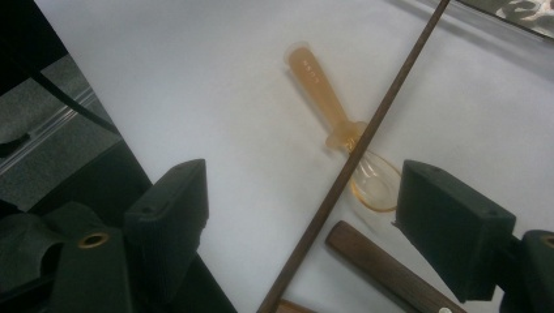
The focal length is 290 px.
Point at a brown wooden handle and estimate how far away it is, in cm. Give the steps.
Position in the image: (346, 241)
Opposite edges: (385, 287), (402, 265)
Apparent span = sqrt((402 - 385)^2 + (287 - 265)^2) = 28 px
Real span: about 1.3 cm
Depth = focal length * real span / apparent span = 290 * 1.3 / 28 = 13.5 cm
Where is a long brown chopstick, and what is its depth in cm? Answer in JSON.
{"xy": [301, 252], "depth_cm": 15.7}
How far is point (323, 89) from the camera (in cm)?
19.0
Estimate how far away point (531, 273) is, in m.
0.055
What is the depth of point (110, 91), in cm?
24.0
